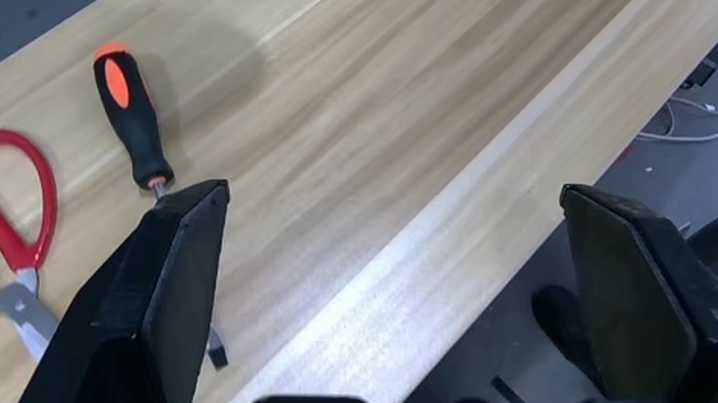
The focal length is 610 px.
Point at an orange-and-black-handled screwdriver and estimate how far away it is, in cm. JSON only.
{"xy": [128, 105], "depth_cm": 31.1}
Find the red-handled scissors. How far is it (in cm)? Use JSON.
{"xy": [12, 300], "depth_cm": 27.3}
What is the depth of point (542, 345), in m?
0.812
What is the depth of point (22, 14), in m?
0.331
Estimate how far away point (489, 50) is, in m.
0.344
